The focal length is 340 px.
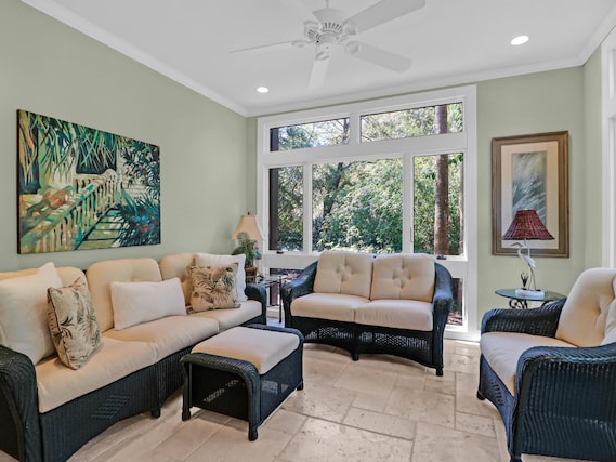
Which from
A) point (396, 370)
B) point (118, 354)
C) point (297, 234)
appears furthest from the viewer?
point (297, 234)

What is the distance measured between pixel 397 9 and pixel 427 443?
2547mm

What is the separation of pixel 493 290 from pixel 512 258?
400 mm

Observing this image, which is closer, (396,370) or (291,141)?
(396,370)

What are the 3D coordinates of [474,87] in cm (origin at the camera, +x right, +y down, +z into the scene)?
(182, -158, 377)

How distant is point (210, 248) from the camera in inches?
167

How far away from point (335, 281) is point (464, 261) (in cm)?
146

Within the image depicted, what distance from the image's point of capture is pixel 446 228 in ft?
13.0

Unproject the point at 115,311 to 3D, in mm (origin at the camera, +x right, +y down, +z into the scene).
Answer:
(-1449, 602, 2566)

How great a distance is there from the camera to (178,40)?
3.05 m

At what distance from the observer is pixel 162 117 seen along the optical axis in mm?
3560

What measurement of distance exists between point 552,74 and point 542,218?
1.46 meters

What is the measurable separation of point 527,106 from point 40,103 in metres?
4.40

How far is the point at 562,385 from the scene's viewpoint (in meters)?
1.70

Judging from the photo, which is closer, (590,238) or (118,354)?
(118,354)

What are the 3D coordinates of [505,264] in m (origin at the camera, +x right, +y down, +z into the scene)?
(2.10, 0.36, 3.68)

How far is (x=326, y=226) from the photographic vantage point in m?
4.63

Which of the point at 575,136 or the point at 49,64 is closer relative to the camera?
the point at 49,64

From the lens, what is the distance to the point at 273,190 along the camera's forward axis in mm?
4984

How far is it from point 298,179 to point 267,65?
1.65 metres

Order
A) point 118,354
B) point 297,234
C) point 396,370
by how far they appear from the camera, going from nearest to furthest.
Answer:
point 118,354
point 396,370
point 297,234

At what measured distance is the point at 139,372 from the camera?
7.06 ft

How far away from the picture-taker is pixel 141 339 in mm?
2352
